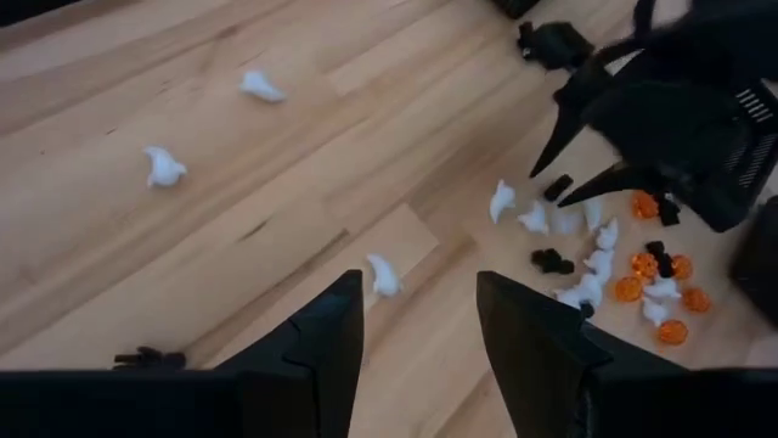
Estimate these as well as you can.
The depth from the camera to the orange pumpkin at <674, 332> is 13.4 inches.
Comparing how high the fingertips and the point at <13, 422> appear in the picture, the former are higher.
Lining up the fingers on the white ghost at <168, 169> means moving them 6.1 inches to the left and 0.0 inches up.
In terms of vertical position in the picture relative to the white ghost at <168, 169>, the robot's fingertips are further down.
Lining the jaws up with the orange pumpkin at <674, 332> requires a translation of 9.3 inches to the right and 5.9 inches down.
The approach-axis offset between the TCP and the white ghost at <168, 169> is 6.0 inches.
